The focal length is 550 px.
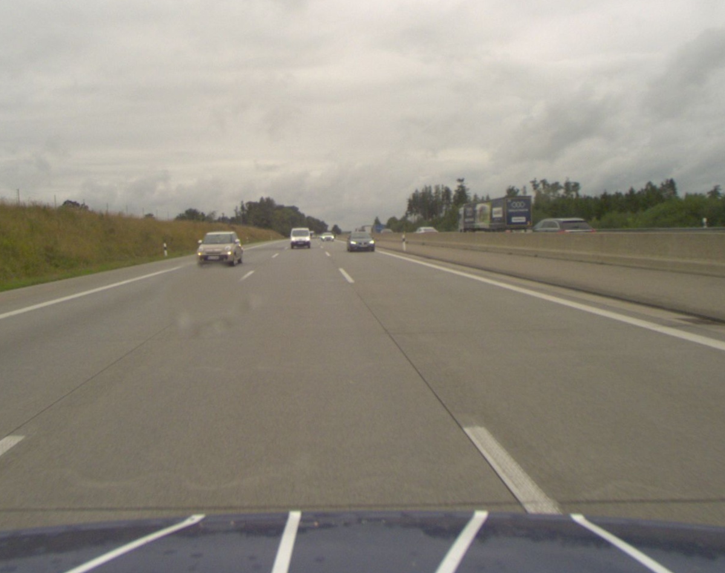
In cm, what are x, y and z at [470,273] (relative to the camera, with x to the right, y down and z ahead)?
(352, -52, 1959)

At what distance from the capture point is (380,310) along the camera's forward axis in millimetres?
11355

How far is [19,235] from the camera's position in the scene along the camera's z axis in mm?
26049

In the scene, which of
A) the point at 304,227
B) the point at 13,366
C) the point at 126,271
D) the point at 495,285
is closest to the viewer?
the point at 13,366

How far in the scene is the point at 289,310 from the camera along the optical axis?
37.1 ft

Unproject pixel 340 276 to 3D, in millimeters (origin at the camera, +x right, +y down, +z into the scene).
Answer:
(-926, -367, 19025)

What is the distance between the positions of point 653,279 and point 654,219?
234 ft

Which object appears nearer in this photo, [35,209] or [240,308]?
[240,308]

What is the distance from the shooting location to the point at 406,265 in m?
24.1

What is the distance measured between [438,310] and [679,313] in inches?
159

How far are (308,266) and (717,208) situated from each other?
6190cm

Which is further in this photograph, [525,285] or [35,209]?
[35,209]

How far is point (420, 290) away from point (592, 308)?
4.48 meters

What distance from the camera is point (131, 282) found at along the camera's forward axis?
1827 cm

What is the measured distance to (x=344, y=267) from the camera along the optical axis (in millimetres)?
23120

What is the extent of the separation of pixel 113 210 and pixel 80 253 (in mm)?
16169

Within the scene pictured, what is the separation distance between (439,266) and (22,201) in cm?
2504

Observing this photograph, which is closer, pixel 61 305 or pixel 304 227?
pixel 61 305

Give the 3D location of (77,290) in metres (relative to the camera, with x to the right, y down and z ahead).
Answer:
(-8.94, 0.13, 16.16)

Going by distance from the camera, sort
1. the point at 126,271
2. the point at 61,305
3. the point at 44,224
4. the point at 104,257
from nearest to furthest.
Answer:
the point at 61,305, the point at 126,271, the point at 44,224, the point at 104,257

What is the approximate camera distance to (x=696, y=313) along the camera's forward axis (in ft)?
33.5

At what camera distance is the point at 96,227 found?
37253mm

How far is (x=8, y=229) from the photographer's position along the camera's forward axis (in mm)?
25768
